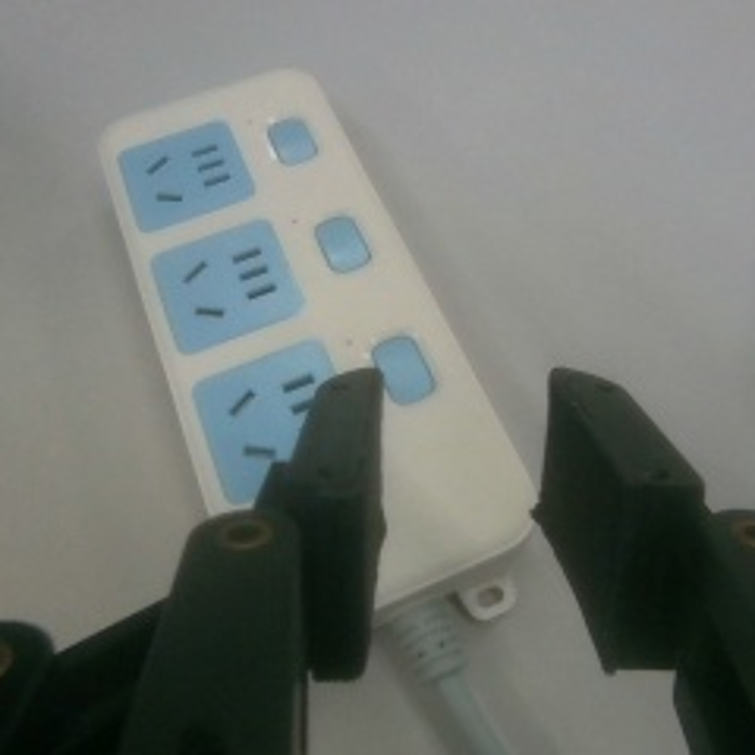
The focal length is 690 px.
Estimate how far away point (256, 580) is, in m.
0.064
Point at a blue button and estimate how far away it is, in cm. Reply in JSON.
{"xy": [397, 357], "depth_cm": 17.2}
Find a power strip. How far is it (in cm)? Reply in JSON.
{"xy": [287, 300], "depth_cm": 17.9}
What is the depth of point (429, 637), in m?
0.153
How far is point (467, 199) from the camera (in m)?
0.231
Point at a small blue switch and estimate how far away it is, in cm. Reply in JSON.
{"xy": [338, 234], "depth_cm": 18.8}
